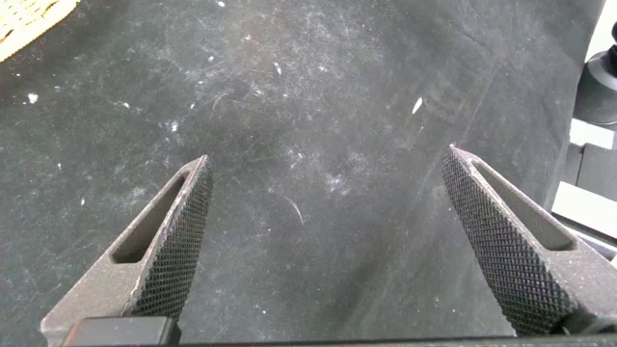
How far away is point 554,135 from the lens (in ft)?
1.24

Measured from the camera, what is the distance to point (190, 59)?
0.830ft

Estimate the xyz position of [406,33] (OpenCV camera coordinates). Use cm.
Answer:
(11.4, -15.3, 34.0)

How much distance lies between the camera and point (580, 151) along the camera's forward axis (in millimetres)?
431

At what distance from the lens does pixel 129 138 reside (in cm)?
22.3

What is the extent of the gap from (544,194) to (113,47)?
0.45 m

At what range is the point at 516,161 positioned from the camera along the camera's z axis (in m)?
0.34

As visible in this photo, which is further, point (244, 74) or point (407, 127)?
point (407, 127)

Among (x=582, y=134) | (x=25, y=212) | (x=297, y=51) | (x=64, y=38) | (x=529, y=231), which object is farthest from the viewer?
(x=582, y=134)

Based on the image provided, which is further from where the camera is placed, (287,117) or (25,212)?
(287,117)

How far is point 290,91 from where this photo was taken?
0.903 feet

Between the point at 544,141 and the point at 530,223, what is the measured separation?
0.37 metres

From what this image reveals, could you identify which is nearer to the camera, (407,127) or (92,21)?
(92,21)

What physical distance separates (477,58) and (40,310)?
462 mm

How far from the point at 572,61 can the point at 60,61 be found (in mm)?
588

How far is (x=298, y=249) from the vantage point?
0.24 metres

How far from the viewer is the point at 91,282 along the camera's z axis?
7.0 centimetres

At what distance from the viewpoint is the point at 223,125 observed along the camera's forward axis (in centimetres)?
24.8

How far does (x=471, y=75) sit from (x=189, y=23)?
30.6 cm

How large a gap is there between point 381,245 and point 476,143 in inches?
6.56

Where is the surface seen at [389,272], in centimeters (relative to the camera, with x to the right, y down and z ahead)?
(7.4, 8.4, 26.2)

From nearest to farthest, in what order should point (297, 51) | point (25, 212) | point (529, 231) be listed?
1. point (529, 231)
2. point (25, 212)
3. point (297, 51)

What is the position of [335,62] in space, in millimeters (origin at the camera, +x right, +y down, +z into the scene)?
(31, -106, 299)
